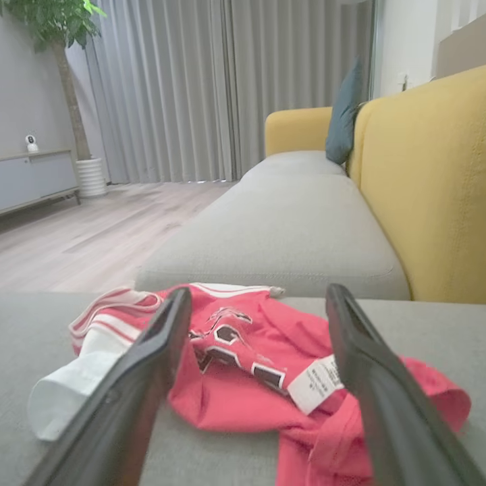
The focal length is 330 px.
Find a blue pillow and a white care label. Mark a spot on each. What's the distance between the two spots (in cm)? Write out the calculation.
Blue pillow: pixel (344, 112), depth ≈ 167.4 cm
White care label: pixel (314, 383), depth ≈ 24.5 cm
Difference across the image ≈ 97.7 cm
Depth difference = 167.4 - 24.5 = 142.9 cm
Total distance = sqrt(difference across the image^2 + depth difference^2) = sqrt(97.7^2 + 142.9^2) = 173.1 cm
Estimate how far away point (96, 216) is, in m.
2.607
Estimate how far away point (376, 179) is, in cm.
106.8
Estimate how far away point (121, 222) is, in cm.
239.7
